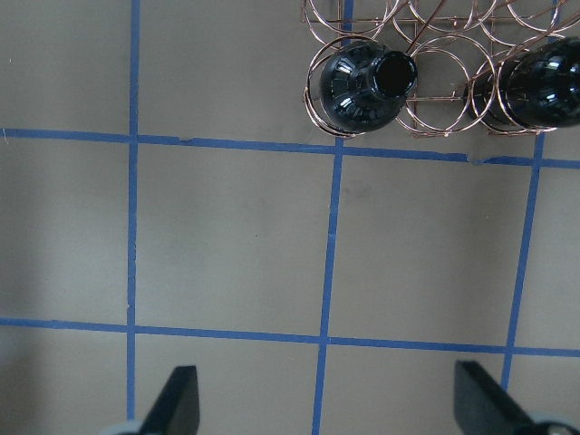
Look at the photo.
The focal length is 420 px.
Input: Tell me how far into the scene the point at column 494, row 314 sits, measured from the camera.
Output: 20.8 inches.
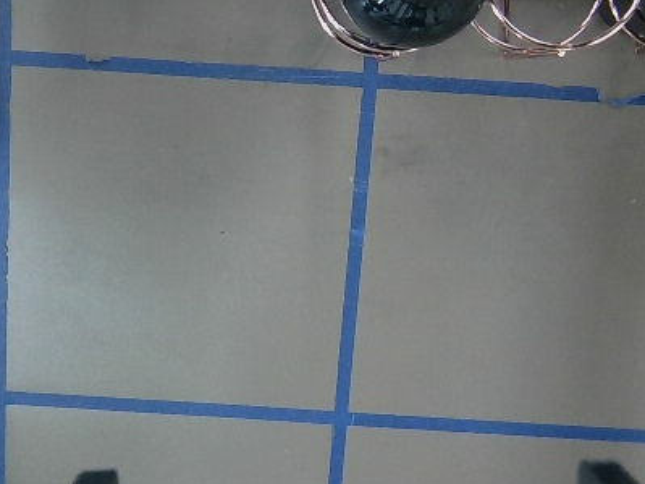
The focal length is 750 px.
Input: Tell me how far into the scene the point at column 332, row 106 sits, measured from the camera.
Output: 19.6 inches.
